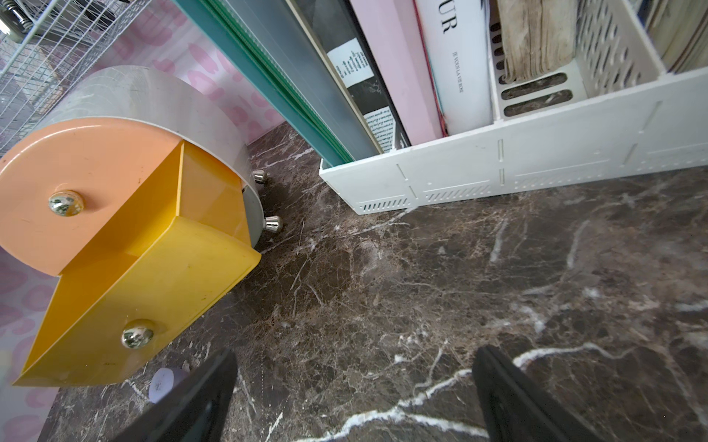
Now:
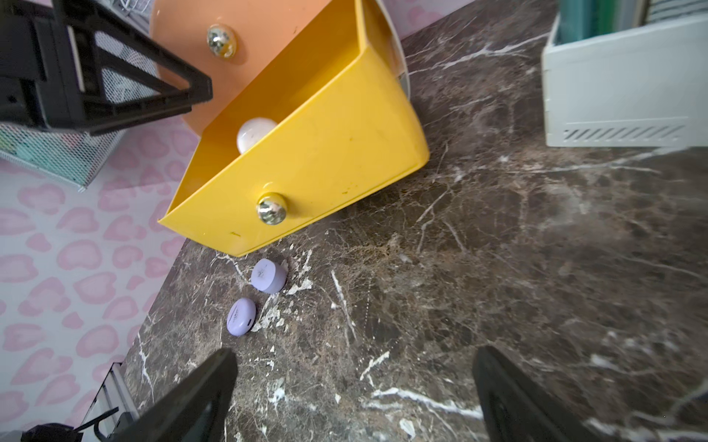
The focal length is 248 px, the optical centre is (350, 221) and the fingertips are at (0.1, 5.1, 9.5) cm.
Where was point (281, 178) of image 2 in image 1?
[140, 307]
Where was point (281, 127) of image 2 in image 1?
[124, 276]
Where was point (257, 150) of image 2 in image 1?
[108, 296]
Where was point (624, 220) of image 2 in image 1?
[398, 258]
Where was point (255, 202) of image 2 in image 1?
[120, 332]
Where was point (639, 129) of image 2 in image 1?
[391, 201]
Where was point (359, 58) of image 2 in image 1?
[173, 223]
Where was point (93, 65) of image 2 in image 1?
out of view
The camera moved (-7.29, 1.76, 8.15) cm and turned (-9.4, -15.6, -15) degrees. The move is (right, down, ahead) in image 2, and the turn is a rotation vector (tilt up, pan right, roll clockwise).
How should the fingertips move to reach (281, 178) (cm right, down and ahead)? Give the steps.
Same point in image 1: (140, 307)
Lens distortion: small
With the camera's turn undone = (140, 307) rotated by (9.4, 15.6, 15) degrees = (232, 215)
Shift in x = 232 − 281 = -49 px
Pixels from centre = 232 − 350 = -118 px
Depth = (focal length × move right − pixels from centre × move ahead) ÷ shift = (248 × (-7.29) − (-118) × 8.15) ÷ (-49) = (-1807.92 − (-961.7)) ÷ (-49) = -846.22 ÷ (-49) = 17.3 cm
Right of the camera ≈ -4.8 cm
Down from the camera ≈ -2.8 cm
From the fingertips = (right, down, depth) − fingertips = (-4.8, -2.8, 17.3) − (0.1, 5.1, 9.5) = (-4.9, -7.9, 7.8) cm
Is that point where the fingertips would close? no
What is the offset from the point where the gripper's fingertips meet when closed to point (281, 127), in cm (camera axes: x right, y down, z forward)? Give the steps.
Same point in image 1: (124, 276)
Lens distortion: small, but non-square pixels can throw off triangulation
Depth by eye ≈ 14.2 cm
Right of the camera ≈ -4.0 cm
Down from the camera ≈ -5.0 cm
From the fingertips = (right, down, depth) − fingertips = (-4.0, -5.0, 14.2) − (0.1, 5.1, 9.5) = (-4.1, -10.1, 4.7) cm
Is that point where the fingertips would close? no
